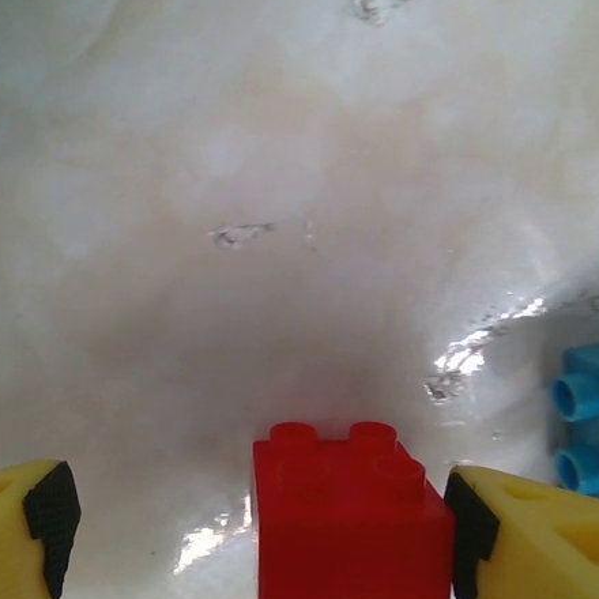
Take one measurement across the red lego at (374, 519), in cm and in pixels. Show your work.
Physical size ≈ 3.2 cm
Opposite edges: (256, 519), (454, 519)
Size in the image = 454 - 256 = 198 px
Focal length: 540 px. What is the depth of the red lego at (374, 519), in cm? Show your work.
Distance from the camera = focal length × physical size / size in the image = 540 × 3.2 / 198 = 8.7 cm
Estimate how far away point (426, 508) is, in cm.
8.7
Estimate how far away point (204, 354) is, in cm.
11.1
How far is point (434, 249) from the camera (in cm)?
11.0
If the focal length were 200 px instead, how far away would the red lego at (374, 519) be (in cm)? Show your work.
Distance from the camera = focal length × physical size / size in the image = 200 × 3.2 / 198 = 3.2 cm
